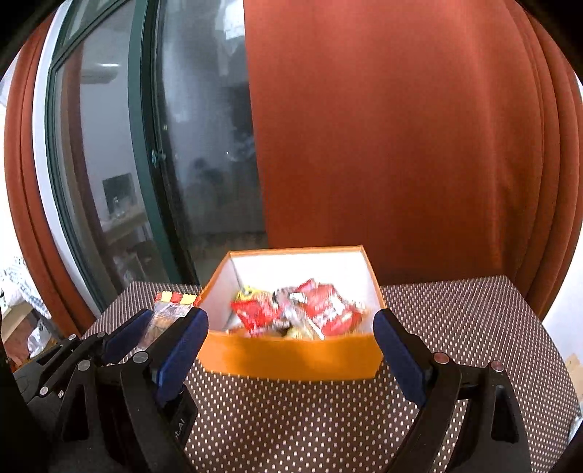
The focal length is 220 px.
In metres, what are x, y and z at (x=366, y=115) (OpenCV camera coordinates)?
(0.139, -0.241, 0.337)

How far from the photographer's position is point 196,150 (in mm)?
625

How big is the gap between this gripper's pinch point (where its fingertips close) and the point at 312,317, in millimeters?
197

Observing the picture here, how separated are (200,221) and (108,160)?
55.7 cm

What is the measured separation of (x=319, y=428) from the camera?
0.243 m

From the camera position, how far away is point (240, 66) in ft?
1.563

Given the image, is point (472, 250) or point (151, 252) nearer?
point (472, 250)

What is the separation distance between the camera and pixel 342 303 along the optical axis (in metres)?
0.321

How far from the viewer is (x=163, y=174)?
0.659 m

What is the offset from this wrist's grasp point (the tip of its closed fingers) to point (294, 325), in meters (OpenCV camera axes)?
(0.007, 0.076, 0.189)

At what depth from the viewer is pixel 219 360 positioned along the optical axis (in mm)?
322

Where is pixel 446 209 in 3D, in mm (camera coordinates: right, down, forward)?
(347, -87, 401)

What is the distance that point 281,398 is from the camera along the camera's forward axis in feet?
0.978

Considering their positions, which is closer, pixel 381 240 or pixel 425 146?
pixel 425 146

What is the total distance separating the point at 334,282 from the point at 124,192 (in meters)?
0.938

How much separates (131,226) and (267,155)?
2.779 feet

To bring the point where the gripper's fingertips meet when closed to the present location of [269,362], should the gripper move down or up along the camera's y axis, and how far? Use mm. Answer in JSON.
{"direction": "down", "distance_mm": 133}

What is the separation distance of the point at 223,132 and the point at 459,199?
0.657m

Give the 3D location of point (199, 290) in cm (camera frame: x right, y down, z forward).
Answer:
(-25.5, 12.0, 59.4)

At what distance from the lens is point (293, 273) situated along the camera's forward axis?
0.511m

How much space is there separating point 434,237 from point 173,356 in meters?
0.535

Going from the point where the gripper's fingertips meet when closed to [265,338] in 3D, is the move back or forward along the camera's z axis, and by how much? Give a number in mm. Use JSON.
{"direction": "forward", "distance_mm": 146}

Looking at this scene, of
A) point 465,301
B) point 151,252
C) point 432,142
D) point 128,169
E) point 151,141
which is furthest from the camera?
point 151,252

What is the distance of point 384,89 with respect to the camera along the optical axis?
305 millimetres

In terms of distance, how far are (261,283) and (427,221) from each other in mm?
413

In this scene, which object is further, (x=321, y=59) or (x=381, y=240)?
(x=381, y=240)

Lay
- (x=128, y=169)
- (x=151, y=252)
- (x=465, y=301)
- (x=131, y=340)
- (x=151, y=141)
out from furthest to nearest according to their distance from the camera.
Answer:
(x=151, y=252)
(x=128, y=169)
(x=151, y=141)
(x=465, y=301)
(x=131, y=340)
